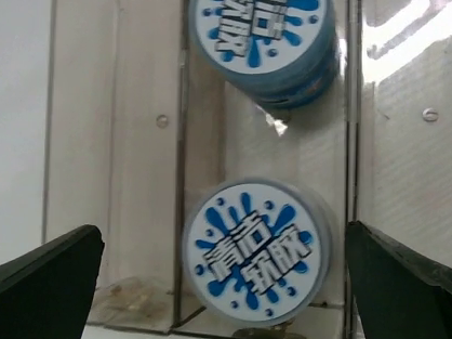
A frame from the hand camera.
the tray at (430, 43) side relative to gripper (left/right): right
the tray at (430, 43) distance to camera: 23.3 centimeters
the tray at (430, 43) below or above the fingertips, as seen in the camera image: above
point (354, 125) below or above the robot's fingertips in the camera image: above
